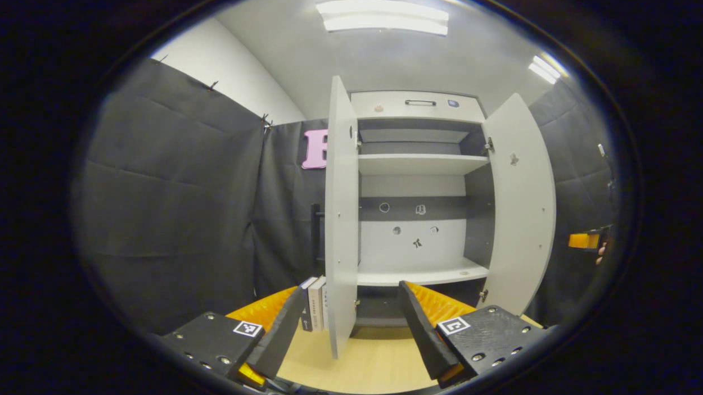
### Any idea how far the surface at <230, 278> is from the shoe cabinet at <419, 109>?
67.0 inches

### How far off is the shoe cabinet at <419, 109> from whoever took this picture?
21.8 inches

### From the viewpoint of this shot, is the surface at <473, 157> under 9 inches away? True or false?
False

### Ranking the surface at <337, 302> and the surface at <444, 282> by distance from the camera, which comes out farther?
The surface at <444, 282>

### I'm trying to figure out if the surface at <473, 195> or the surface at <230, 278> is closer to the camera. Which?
The surface at <473, 195>

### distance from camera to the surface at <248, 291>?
45.6 inches

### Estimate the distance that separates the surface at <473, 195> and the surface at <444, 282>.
17.8 inches

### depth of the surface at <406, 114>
22.1 inches

